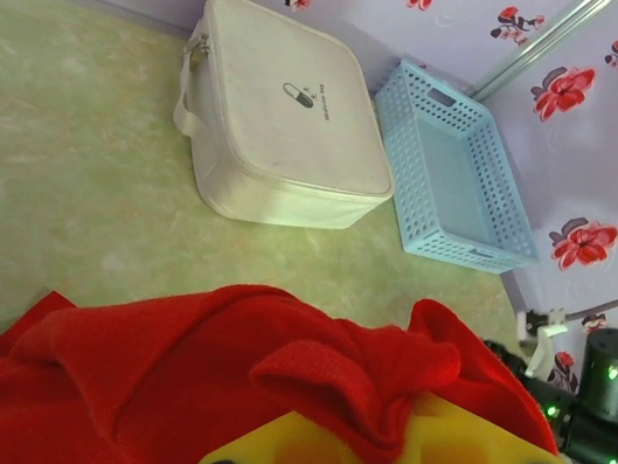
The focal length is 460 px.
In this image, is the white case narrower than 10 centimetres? no
